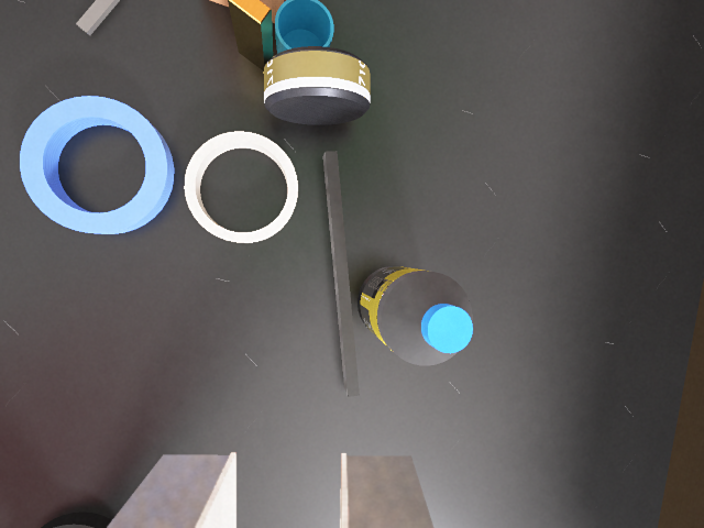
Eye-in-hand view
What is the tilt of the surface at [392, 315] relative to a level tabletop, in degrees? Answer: around 53°
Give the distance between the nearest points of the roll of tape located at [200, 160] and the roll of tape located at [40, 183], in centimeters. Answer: around 1.4 cm
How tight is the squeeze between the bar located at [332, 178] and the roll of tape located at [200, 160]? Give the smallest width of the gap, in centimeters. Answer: around 2.6 cm
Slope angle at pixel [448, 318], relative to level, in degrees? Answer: around 0°
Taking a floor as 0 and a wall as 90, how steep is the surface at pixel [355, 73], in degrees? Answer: around 38°
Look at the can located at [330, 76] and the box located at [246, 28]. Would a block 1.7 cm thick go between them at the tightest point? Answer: no
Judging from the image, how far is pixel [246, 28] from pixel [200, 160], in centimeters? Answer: around 10.7 cm
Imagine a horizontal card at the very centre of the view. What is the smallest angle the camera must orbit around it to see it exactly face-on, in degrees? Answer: around 10°
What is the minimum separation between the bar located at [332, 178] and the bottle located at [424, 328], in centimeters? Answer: around 0.9 cm
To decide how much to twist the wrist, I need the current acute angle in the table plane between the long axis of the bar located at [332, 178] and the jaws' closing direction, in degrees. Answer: around 84°
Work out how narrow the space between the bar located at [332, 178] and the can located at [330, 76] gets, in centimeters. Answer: around 2.6 cm
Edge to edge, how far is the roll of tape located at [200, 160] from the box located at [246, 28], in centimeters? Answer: around 6.0 cm
